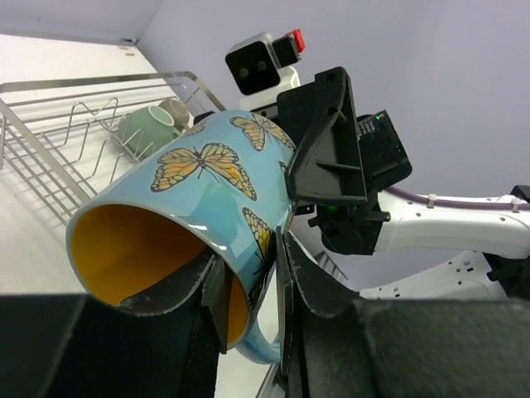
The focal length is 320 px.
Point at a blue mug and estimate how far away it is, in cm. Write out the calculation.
Position in the image: (210, 190)
Opposite edges: (71, 219), (271, 238)
Apparent span = √((271 − 71)² + (238 − 219)²) = 201 px
True span ≈ 8.3 cm
Depth = focal length × true span / apparent span = 320 × 8.3 / 201 = 13.2 cm
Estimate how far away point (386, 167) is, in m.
0.305
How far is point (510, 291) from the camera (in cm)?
39.1
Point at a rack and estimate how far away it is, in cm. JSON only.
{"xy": [61, 147], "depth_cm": 48.0}
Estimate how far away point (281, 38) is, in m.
0.272
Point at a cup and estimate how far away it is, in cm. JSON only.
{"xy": [146, 128], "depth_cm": 53.7}
